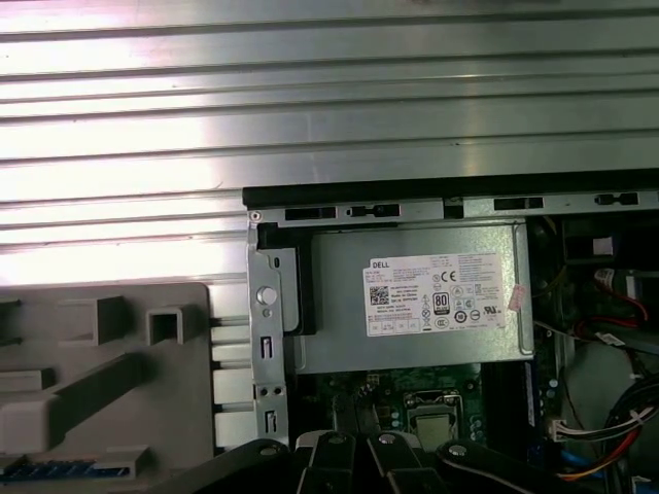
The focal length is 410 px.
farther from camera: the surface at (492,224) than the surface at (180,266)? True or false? False
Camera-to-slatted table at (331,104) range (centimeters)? 38.6 centimeters
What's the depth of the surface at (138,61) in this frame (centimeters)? 38.3 centimeters
